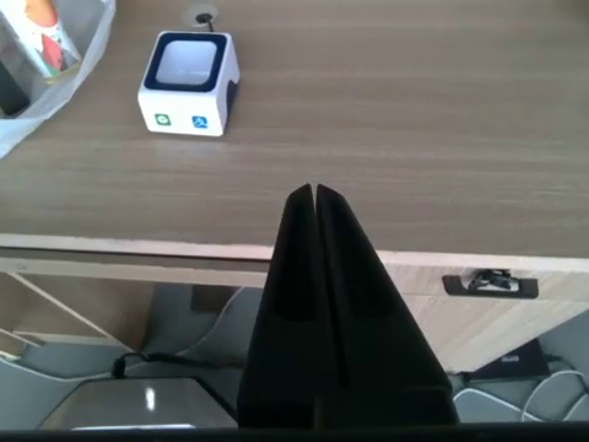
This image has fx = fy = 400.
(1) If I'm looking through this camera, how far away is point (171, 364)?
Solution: Approximately 39.5 inches
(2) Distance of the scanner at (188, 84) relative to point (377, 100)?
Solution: Approximately 9.5 inches
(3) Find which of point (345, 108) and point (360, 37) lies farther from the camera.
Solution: Point (360, 37)
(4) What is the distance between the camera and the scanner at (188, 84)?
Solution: Approximately 17.7 inches
